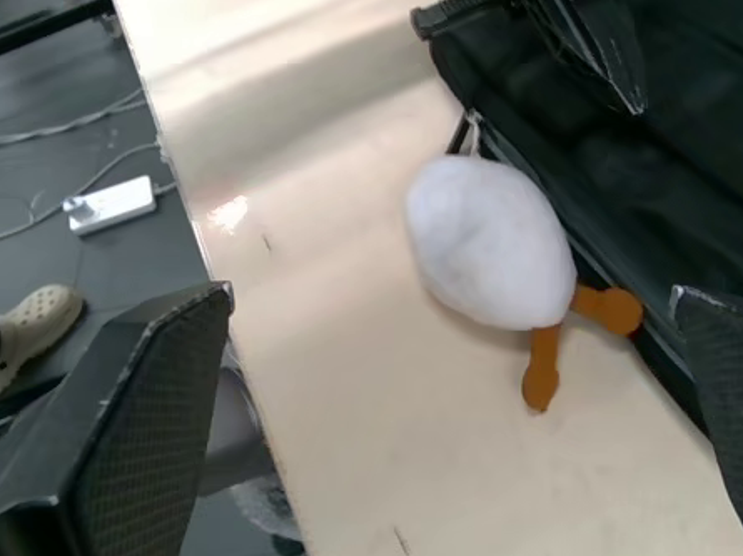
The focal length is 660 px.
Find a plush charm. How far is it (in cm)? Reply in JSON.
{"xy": [491, 254], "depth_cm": 26.0}
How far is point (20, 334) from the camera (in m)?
1.134
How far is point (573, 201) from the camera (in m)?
0.268
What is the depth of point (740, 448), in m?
0.085
